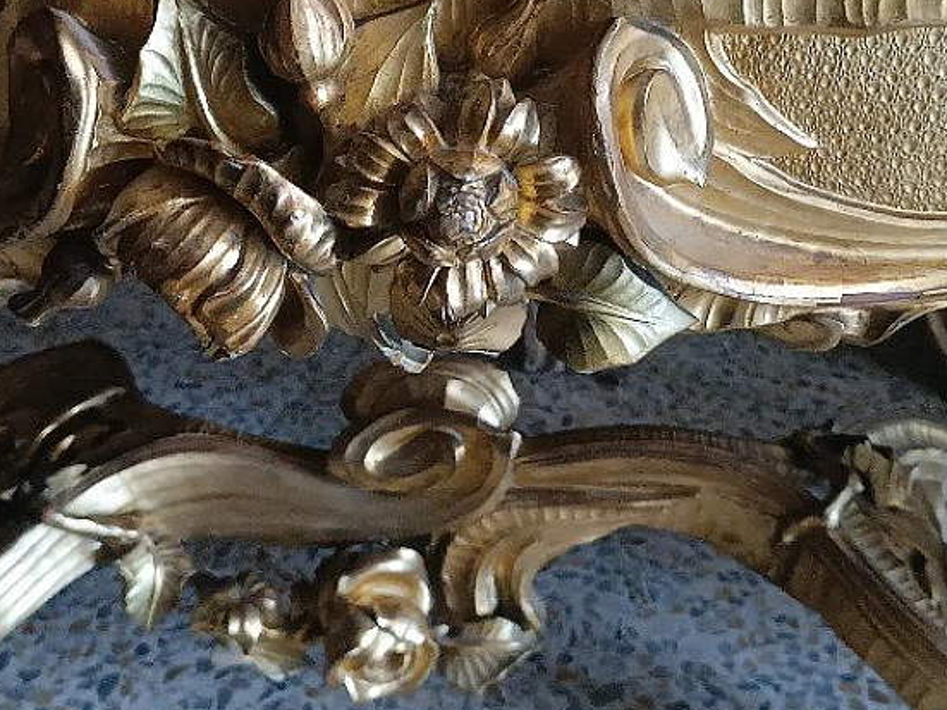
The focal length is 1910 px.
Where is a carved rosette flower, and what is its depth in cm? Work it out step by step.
Location: (459, 214)
Edge pixels: (458, 91), (470, 349)
Span in pixels = √((470 − 458)² + (349 − 91)²) = 258 px
Real span ≈ 9.5 cm
Depth = focal length × real span ÷ span in pixels = 1910 × 9.5 ÷ 258 = 70.3 cm
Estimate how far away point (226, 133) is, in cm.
72.2
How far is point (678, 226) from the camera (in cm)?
73.6
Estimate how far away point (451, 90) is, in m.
0.71
